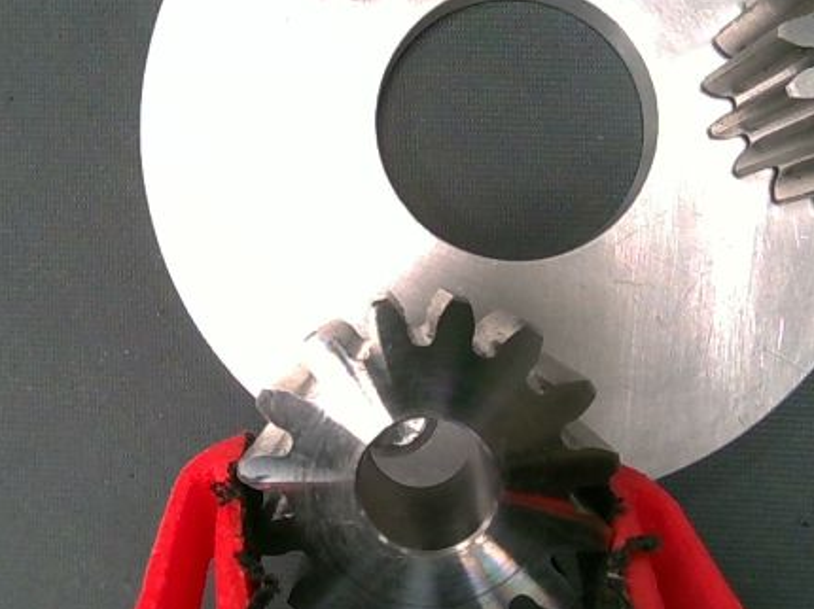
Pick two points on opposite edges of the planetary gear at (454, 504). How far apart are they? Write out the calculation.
Real size ≈ 4.0 cm
Edge pixels: (298, 369), (570, 604)
Size in pixels = √((570 − 298)² + (604 − 369)²) = 359 px
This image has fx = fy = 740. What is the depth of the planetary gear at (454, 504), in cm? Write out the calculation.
Depth = focal length × real size / size in pixels = 740 × 4.0 / 359 = 8.2 cm
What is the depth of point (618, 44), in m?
0.140
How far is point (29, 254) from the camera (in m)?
0.145
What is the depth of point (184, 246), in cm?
13.8
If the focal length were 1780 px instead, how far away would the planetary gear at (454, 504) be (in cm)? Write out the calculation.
Depth = focal length × real size / size in pixels = 1780 × 4.0 / 359 = 19.8 cm
